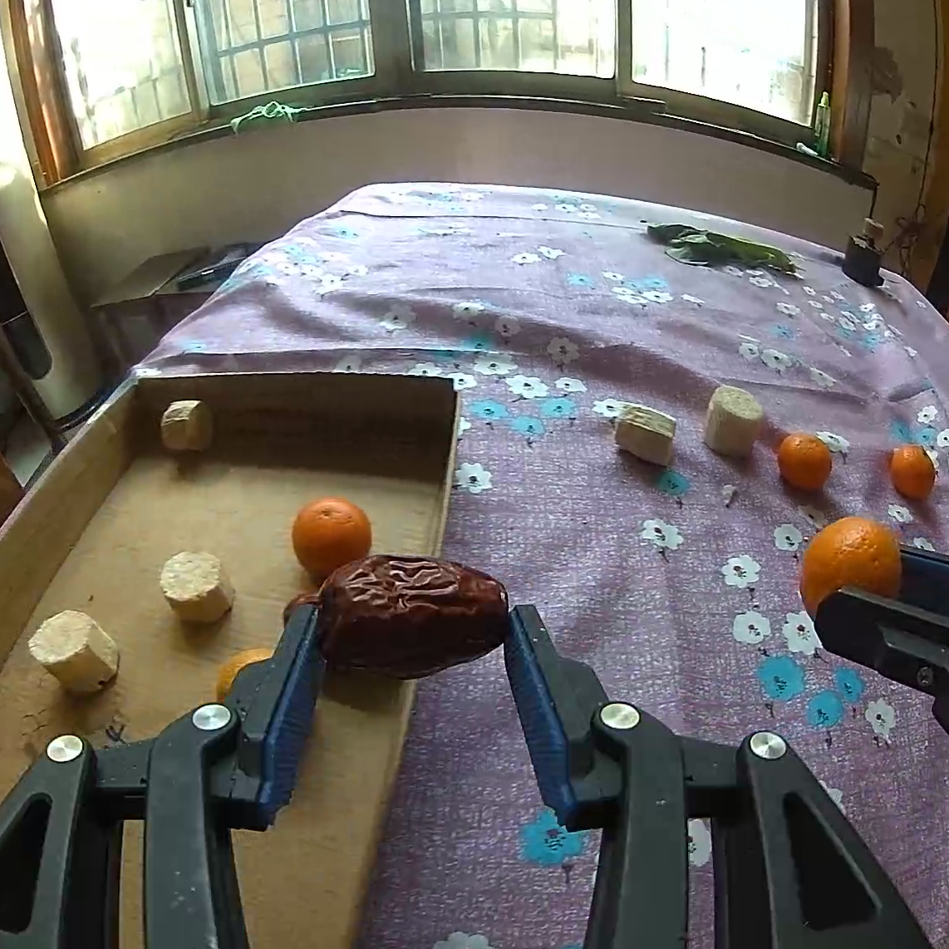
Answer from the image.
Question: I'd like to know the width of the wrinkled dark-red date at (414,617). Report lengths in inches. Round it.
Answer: about 1 inch

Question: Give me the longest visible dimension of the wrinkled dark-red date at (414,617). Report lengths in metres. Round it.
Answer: about 0.04 metres

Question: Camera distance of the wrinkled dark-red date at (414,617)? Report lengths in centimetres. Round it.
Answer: about 10 centimetres

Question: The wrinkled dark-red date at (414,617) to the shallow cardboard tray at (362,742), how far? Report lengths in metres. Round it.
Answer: about 0.09 metres

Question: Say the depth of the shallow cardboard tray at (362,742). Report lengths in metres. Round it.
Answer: about 0.16 metres

